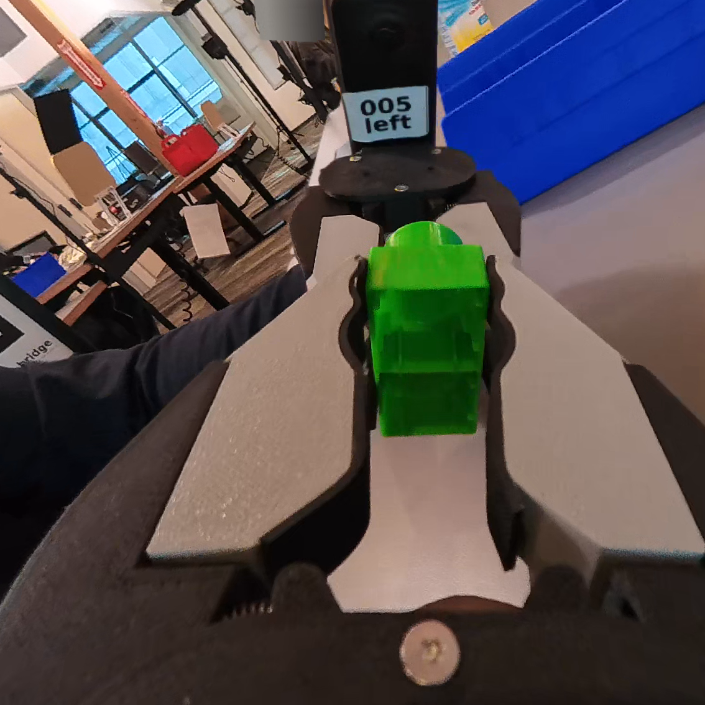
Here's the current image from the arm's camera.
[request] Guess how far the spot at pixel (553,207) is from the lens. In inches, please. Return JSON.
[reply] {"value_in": 15}
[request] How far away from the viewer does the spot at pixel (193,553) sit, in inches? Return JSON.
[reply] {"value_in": 3}
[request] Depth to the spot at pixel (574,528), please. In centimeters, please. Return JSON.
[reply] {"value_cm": 6}
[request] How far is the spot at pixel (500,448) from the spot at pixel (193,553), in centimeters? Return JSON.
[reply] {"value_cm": 4}
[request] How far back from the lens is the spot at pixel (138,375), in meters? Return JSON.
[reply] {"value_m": 0.45}
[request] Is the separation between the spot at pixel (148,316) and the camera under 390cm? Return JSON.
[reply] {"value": true}
